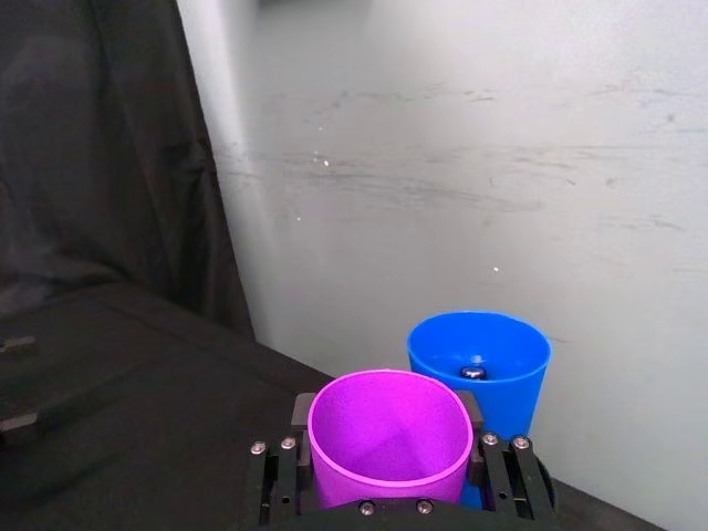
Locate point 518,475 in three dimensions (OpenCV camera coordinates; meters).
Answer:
(0.050, 0.063, 0.130)

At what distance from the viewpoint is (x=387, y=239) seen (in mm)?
752

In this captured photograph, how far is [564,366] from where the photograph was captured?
625 millimetres

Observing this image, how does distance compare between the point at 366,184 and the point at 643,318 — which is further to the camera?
the point at 366,184

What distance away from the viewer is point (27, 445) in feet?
1.324

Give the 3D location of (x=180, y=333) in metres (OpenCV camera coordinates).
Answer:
(-0.237, 0.093, 0.597)

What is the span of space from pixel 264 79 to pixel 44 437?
0.666 m

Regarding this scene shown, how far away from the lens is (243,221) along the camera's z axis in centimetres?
99.8

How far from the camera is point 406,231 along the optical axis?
2.366 ft

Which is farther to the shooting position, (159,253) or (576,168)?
(159,253)

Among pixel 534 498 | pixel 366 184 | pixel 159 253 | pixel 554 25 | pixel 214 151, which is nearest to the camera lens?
pixel 534 498

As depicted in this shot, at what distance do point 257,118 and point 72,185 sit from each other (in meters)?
0.350

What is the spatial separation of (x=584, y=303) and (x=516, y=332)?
426 millimetres

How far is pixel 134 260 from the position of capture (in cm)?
77.9

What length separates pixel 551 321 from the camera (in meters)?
0.614

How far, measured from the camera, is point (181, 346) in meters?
0.562

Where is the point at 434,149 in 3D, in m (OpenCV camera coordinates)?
(0.119, -0.172, 0.643)

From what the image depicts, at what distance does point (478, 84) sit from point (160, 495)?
0.576m

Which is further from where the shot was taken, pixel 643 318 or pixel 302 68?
pixel 302 68

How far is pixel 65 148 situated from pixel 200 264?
311 millimetres

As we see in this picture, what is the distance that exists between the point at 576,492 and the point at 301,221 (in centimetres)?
66.6

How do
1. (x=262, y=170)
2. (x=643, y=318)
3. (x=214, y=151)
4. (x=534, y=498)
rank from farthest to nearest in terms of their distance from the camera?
1. (x=214, y=151)
2. (x=262, y=170)
3. (x=643, y=318)
4. (x=534, y=498)

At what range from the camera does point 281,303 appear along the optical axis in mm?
1010
